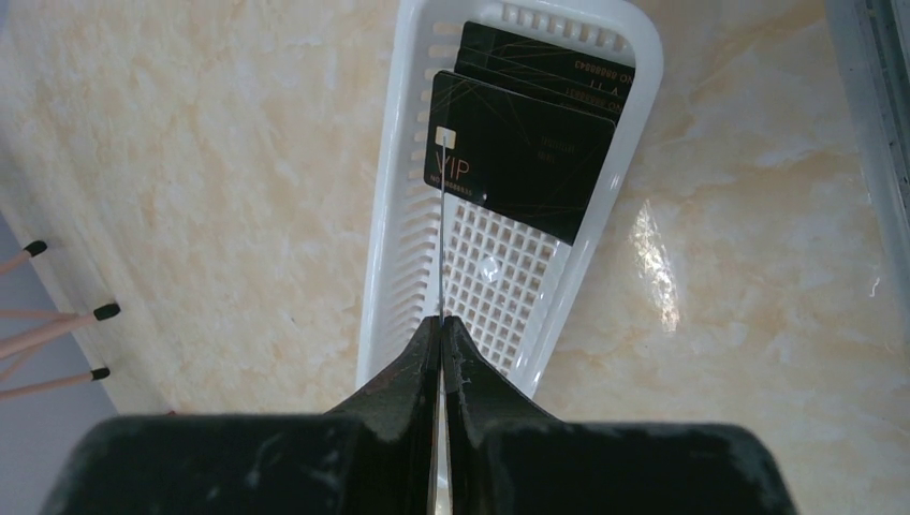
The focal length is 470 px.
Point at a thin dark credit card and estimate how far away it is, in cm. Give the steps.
Location: (526, 145)
Opposite edges: (489, 208), (526, 96)
Apparent size = √((526 - 489)² + (208 - 96)²) = 118 px
Physical size ≈ 5.3 cm
Distance = focal length × physical size / apparent size = 470 × 5.3 / 118 = 21.1 cm
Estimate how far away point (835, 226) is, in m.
0.167
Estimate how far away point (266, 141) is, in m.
0.328
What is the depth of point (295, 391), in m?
0.441
